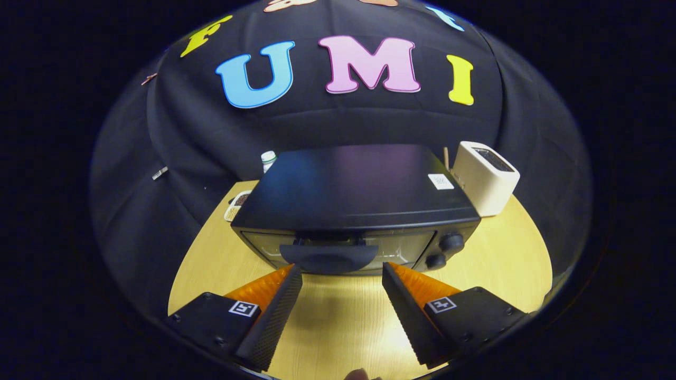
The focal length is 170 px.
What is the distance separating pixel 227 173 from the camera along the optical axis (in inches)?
29.67

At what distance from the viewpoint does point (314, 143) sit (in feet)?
2.322

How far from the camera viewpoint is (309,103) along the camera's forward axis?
58.3cm

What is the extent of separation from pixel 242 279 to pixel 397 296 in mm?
350

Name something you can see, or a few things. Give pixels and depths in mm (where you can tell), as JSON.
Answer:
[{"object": "white toaster", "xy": [485, 178], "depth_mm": 324}, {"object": "wooden table", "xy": [506, 264]}, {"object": "toaster oven", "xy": [354, 206], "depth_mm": 200}, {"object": "small bottle", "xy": [268, 160]}]

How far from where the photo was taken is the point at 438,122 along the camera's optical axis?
63.9 centimetres

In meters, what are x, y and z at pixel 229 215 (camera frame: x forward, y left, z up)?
(0.467, 0.363, -0.067)

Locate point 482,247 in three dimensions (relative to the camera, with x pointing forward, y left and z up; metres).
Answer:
(0.290, -0.327, -0.137)

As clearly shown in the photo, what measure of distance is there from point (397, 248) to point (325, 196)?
12.1cm

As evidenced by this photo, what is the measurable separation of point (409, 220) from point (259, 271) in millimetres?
329

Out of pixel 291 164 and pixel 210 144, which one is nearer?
pixel 291 164

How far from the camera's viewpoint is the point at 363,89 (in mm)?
550

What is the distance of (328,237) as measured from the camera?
185mm

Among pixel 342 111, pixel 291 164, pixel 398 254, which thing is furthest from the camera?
pixel 342 111

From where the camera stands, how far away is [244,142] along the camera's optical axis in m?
0.667

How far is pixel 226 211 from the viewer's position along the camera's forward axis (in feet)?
1.583

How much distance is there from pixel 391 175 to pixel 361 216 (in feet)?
0.311

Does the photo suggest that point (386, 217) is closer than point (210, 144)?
Yes
